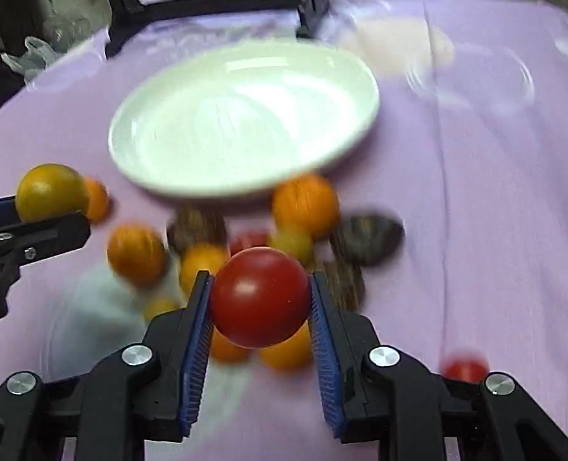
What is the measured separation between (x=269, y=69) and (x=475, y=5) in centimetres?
35.6

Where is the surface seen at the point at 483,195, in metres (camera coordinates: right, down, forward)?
(0.151, -0.023, 0.266)

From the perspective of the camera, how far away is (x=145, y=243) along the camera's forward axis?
246mm

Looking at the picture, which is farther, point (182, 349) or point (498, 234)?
point (498, 234)

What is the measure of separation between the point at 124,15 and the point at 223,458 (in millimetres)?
680

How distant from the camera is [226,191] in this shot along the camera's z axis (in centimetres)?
26.1

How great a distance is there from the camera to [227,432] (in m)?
0.191

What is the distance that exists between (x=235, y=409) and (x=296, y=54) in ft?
1.190

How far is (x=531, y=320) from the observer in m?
0.197

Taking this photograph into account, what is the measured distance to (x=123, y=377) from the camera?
68 millimetres

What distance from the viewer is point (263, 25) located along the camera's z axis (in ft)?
1.723

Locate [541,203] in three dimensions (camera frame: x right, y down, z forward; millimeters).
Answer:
(196, -15, 249)

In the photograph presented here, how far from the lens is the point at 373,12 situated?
495 millimetres

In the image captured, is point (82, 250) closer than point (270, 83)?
Yes

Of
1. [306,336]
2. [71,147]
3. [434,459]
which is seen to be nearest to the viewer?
[434,459]

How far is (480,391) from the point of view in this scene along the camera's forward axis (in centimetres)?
6.7

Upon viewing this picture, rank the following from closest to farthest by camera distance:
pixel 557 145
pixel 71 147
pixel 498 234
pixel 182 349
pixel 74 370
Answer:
pixel 182 349
pixel 74 370
pixel 498 234
pixel 557 145
pixel 71 147

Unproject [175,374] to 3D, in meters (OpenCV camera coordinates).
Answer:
(-0.022, 0.030, 0.075)

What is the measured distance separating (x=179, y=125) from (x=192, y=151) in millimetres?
51

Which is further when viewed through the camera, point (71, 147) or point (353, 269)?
point (71, 147)

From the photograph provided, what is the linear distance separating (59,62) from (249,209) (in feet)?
1.766

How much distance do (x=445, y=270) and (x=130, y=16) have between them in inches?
25.48

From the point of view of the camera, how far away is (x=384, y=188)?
29.0 centimetres
